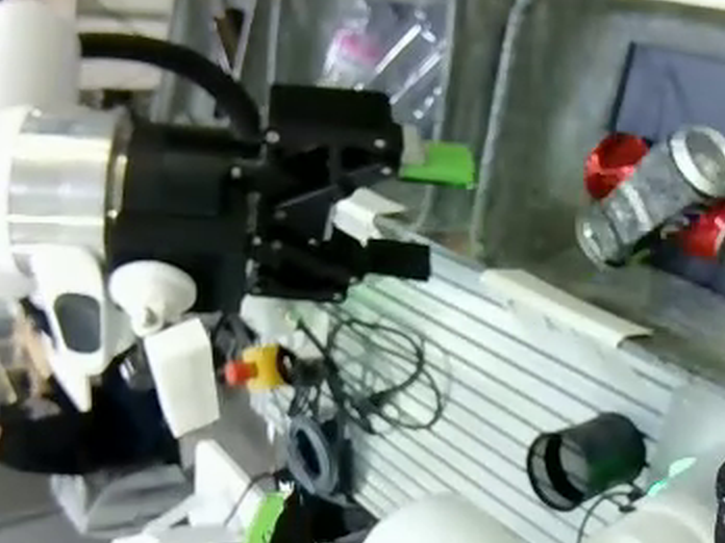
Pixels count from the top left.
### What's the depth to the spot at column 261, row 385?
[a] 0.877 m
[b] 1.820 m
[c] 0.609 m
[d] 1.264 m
[d] 1.264 m

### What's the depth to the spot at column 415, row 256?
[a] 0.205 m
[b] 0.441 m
[b] 0.441 m

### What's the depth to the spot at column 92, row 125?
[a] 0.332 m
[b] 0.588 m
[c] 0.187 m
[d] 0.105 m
[a] 0.332 m

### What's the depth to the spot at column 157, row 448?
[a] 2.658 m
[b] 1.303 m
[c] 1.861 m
[a] 2.658 m

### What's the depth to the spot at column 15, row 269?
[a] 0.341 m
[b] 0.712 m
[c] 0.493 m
[a] 0.341 m

